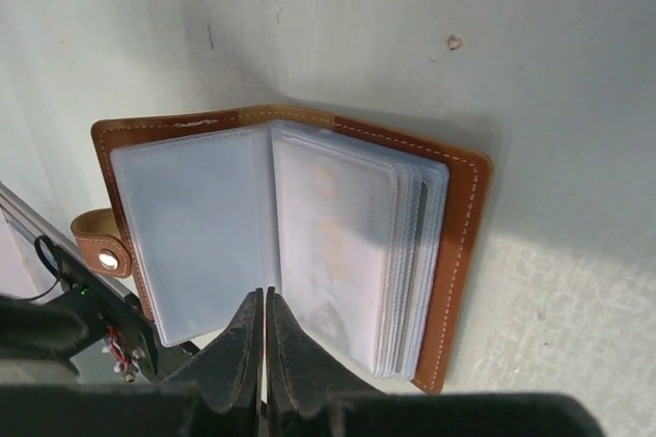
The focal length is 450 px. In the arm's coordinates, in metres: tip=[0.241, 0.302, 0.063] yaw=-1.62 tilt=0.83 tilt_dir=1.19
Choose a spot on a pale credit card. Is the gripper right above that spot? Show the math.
Pale credit card: at (333, 249)
Where the gripper would land: (335, 251)
Gap right in the picture ≈ -0.001 m
Gap up in the picture ≈ 0.001 m
Picture right, in the arm's axes = (cos(yaw), sin(yaw)) = (cos(-1.62), sin(-1.62)) = (-0.049, -0.999)
Picture up, in the arm's axes = (-sin(yaw), cos(yaw)) = (0.999, -0.049)
Move = gap right × picture right + gap up × picture up = -0.001 × (-0.049, -0.999) + 0.001 × (0.999, -0.049) = (0.001, 0.001) m
New position = tip + move = (0.241, 0.302) + (0.001, 0.001) = (0.242, 0.303) m
Length of the move = √(0.001² + 0.001²) = 0.001 m
Lined up (within 0.02 m)? 0.001 < 0.02, so yes
